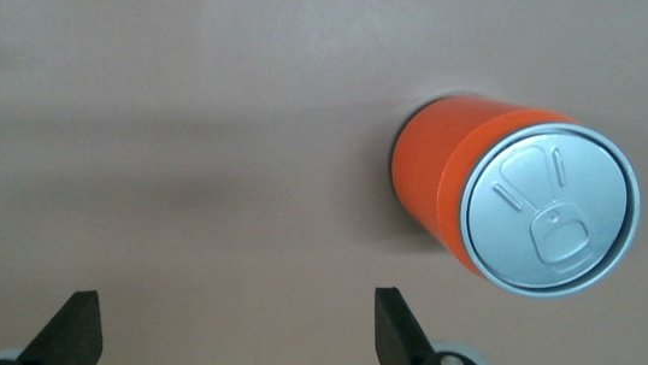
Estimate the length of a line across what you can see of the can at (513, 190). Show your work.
True span ≈ 16.6 cm
Edge pixels: (471, 269), (556, 112)
Span in the image = √((556 - 471)² + (269 - 112)²) = 179 px
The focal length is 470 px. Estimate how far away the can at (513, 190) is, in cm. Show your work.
Distance from the camera = focal length × true span / span in the image = 470 × 16.6 / 179 = 43.6 cm
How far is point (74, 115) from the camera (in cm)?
61.2
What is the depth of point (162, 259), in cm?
64.4
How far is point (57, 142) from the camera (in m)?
0.62
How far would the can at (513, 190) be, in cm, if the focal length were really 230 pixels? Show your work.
Distance from the camera = focal length × true span / span in the image = 230 × 16.6 / 179 = 21.3 cm
